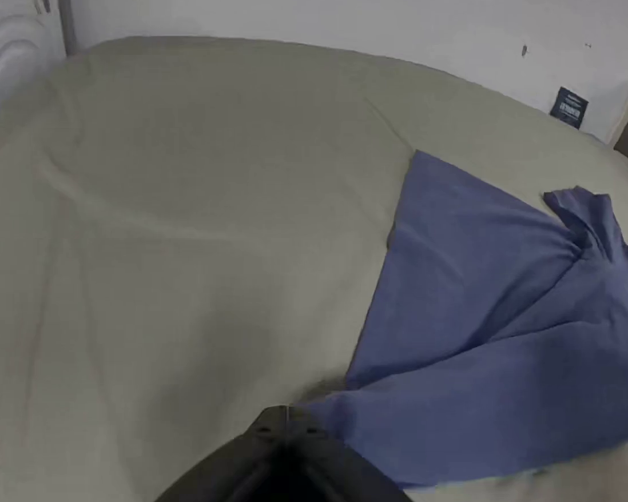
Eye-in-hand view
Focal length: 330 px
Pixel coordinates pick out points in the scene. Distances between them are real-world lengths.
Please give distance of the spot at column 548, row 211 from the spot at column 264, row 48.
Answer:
71.2 centimeters
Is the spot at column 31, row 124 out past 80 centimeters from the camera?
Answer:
No
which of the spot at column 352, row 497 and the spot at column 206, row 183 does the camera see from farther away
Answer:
The spot at column 206, row 183
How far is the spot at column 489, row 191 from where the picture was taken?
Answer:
34.7 centimeters
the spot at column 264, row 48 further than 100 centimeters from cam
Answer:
No
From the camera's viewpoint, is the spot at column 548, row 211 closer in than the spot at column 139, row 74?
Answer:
Yes
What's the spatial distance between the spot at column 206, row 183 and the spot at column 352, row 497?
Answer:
26.9 centimeters
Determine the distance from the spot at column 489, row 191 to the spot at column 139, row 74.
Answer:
60.2 centimeters
